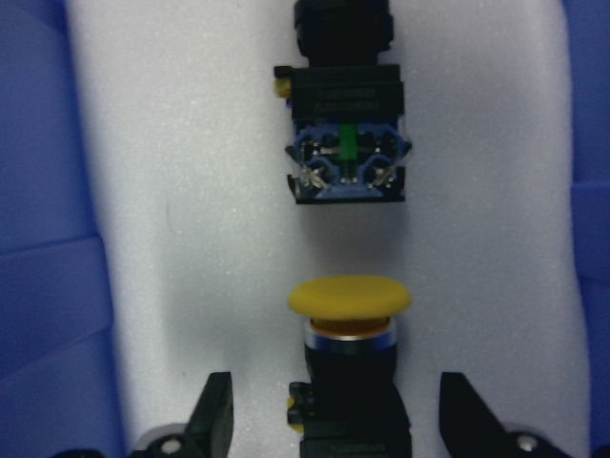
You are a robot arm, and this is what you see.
Could you estimate how far pixel (372, 373) is from the camera? (Unit: mm)
Answer:
135 millimetres
Distance of pixel (375, 300) from the lens? (Unit: mm)
Answer:
139 millimetres
Pixel (321, 58) or pixel (498, 392), farther from camera?
Answer:
pixel (498, 392)
Calculate the distance from pixel (498, 392) to pixel (10, 362). (Unit: mm)
Answer:
157 millimetres
Check which of pixel (10, 362) and pixel (135, 219) is farther from the camera.
Answer:
pixel (135, 219)
